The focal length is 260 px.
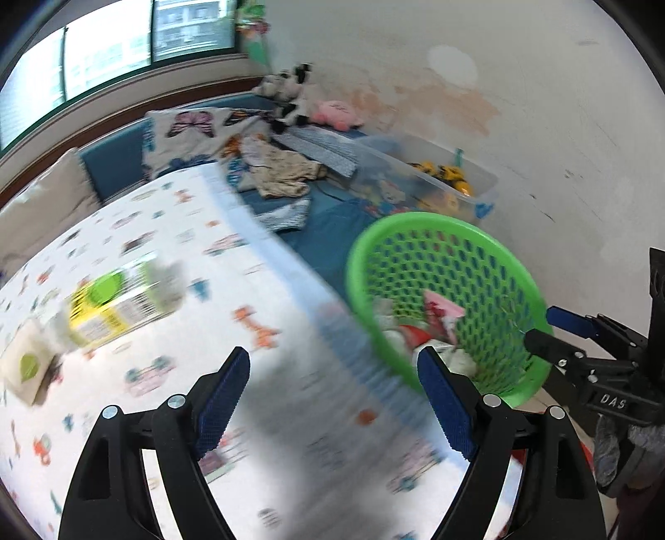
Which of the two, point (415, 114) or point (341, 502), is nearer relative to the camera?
point (341, 502)

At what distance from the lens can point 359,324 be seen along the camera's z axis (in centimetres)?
21.5

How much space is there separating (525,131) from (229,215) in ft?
2.785

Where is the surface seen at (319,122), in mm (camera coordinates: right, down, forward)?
(-53, -711, 974)

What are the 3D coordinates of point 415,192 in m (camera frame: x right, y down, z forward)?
(0.234, -0.254, 0.659)

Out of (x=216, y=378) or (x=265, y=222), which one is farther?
(x=265, y=222)

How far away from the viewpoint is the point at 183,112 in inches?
29.60

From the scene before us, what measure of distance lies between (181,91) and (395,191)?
50.27 inches

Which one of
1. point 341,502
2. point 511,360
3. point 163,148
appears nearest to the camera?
point 341,502

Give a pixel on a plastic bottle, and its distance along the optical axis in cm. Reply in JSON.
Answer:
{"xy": [121, 303], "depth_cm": 16.2}

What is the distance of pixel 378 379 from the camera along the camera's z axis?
185mm

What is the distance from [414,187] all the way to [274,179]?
536 millimetres

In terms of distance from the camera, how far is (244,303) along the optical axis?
22.4cm

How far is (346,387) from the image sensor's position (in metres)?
0.181

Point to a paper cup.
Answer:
[25,365]

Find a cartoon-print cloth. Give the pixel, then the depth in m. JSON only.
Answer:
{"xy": [175, 232], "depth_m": 0.284}

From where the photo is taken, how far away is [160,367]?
17.1 centimetres

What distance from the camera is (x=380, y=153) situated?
0.657 meters

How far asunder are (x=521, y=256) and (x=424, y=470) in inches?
34.43

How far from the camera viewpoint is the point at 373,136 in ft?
2.505
